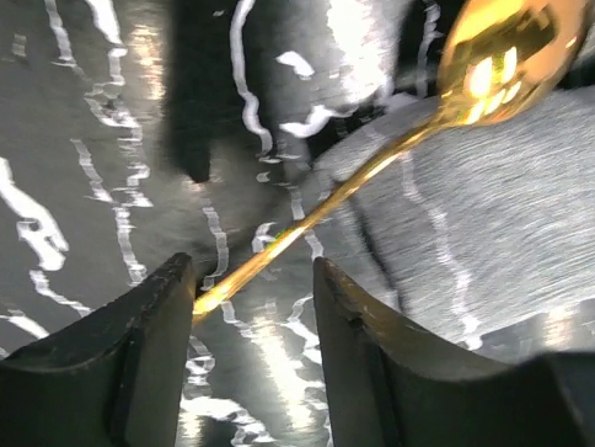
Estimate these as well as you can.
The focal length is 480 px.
is the camera less than 6.1 centimeters away from the surface at 378,164
Reply YES or NO.
Answer:
NO
By what amount is the surface at 150,144 deeper than the surface at 44,15?
Answer:
Approx. 2.6 centimeters
Is the surface at 19,294 at less than 40 centimeters from the camera? Reply YES or NO.
Answer:
YES
